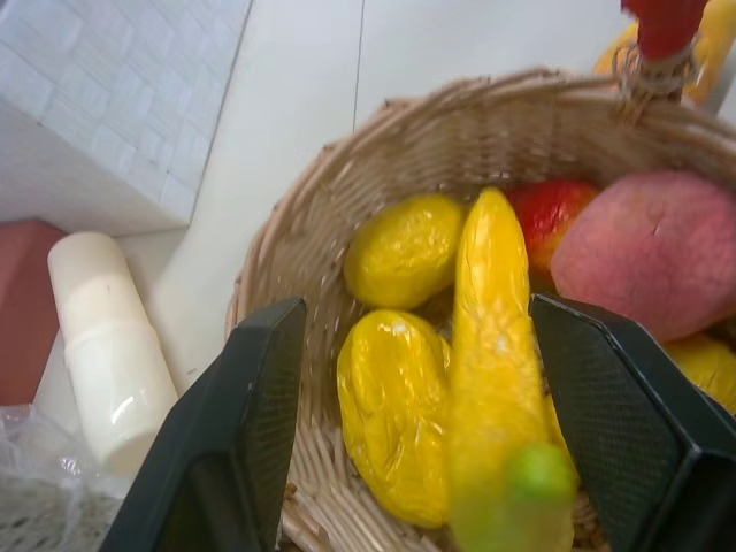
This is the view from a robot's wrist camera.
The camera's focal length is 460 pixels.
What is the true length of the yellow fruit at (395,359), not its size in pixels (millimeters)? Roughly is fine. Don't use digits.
Eighty millimetres.

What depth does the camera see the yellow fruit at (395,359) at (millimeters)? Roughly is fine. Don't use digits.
One hundred eighty-eight millimetres.

